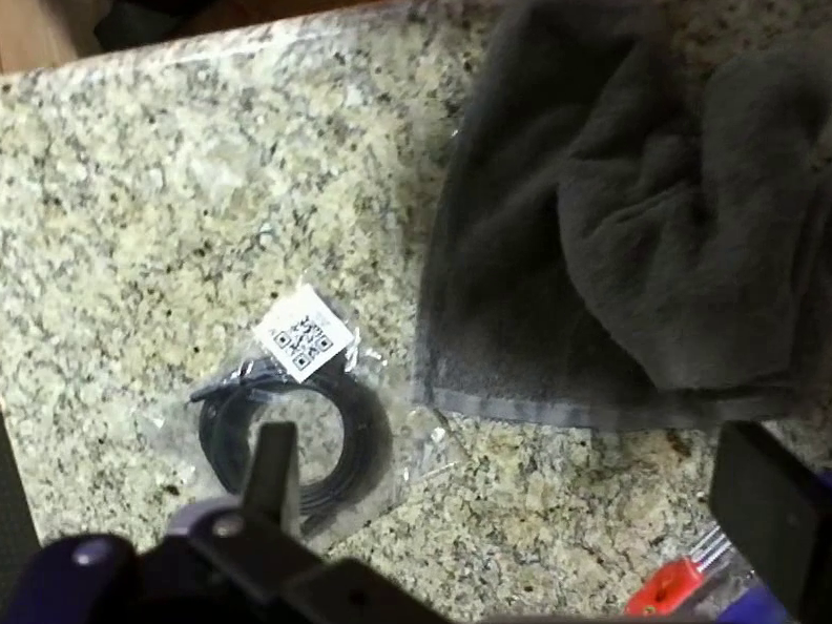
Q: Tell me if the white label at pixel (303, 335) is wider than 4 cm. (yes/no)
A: yes
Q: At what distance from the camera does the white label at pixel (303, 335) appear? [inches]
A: Close to 21 in.
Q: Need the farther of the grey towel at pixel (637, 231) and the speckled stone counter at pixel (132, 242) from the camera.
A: My answer is the speckled stone counter.
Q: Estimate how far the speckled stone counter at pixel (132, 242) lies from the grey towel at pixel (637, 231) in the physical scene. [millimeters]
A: It comes to 343 mm.
